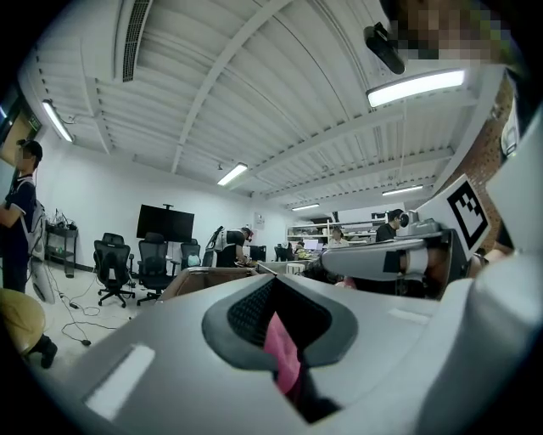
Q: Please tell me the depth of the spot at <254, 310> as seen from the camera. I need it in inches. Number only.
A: 3.1
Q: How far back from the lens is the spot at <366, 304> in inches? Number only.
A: 2.1
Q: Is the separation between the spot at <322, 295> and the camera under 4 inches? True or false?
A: true
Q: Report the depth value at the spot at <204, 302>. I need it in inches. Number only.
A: 2.5
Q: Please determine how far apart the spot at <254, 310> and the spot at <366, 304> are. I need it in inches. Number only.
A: 2.9
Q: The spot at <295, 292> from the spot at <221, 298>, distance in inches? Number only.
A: 2.0
